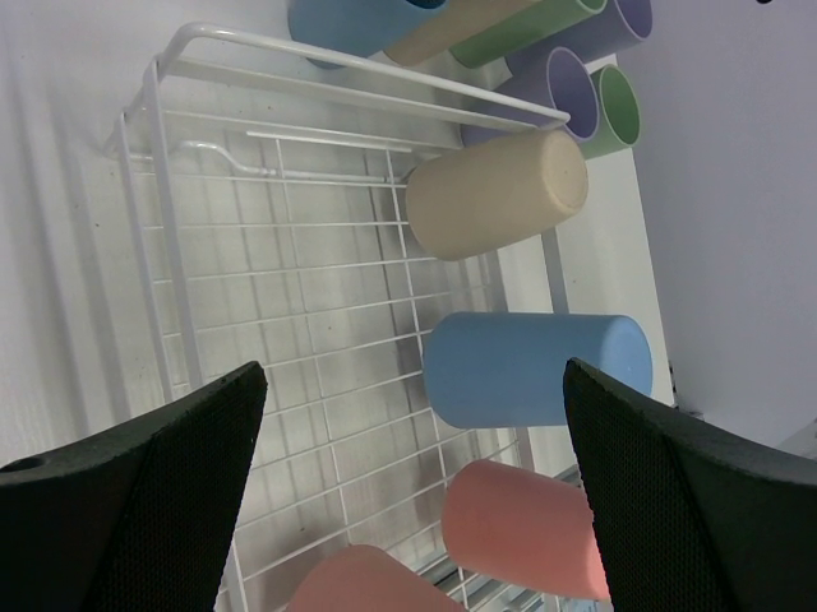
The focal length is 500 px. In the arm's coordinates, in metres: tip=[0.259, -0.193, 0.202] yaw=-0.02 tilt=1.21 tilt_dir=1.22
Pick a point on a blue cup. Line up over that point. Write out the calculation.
Blue cup: pixel (494, 364)
Spot straight below the gripper: (200, 392)
Gap right in the image ≈ 0.145 m
Gap up in the image ≈ 0.018 m
Image right, in the arm's axes = (cos(yaw), sin(yaw)) = (cos(-0.02), sin(-0.02)) = (1.000, -0.020)
Image up, in the arm's axes = (-sin(yaw), cos(yaw)) = (0.020, 1.000)
Move = gap right × image right + gap up × image up = 0.145 × (1.000, -0.020) + 0.018 × (0.020, 1.000) = (0.145, 0.015) m
Goal = tip + move = (0.259, -0.193) + (0.145, 0.015) = (0.404, -0.178) m
Length of the move = √(0.145² + 0.015²) = 0.146 m
Lined up before the move (within 0.02 m)? 0.146 ≥ 0.02, so no
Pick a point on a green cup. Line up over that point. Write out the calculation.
Green cup: pixel (608, 79)
Spot straight below the gripper: (200, 392)
Gap right in the image ≈ 0.321 m
Gap up in the image ≈ 0.302 m
Image right, in the arm's axes = (cos(yaw), sin(yaw)) = (cos(-0.02), sin(-0.02)) = (1.000, -0.020)
Image up, in the arm's axes = (-sin(yaw), cos(yaw)) = (0.020, 1.000)
Move = gap right × image right + gap up × image up = 0.321 × (1.000, -0.020) + 0.302 × (0.020, 1.000) = (0.327, 0.296) m
Goal = tip + move = (0.259, -0.193) + (0.327, 0.296) = (0.586, 0.103) m
Length of the move = √(0.327² + 0.296²) = 0.441 m
Lined up before the move (within 0.02 m)? 0.441 ≥ 0.02, so no
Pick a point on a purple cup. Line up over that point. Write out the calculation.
Purple cup: pixel (568, 94)
Spot straight below the gripper: (200, 392)
Gap right in the image ≈ 0.265 m
Gap up in the image ≈ 0.265 m
Image right, in the arm's axes = (cos(yaw), sin(yaw)) = (cos(-0.02), sin(-0.02)) = (1.000, -0.020)
Image up, in the arm's axes = (-sin(yaw), cos(yaw)) = (0.020, 1.000)
Move = gap right × image right + gap up × image up = 0.265 × (1.000, -0.020) + 0.265 × (0.020, 1.000) = (0.270, 0.260) m
Goal = tip + move = (0.259, -0.193) + (0.270, 0.260) = (0.529, 0.067) m
Length of the move = √(0.270² + 0.260²) = 0.375 m
Lined up before the move (within 0.02 m)? 0.375 ≥ 0.02, so no
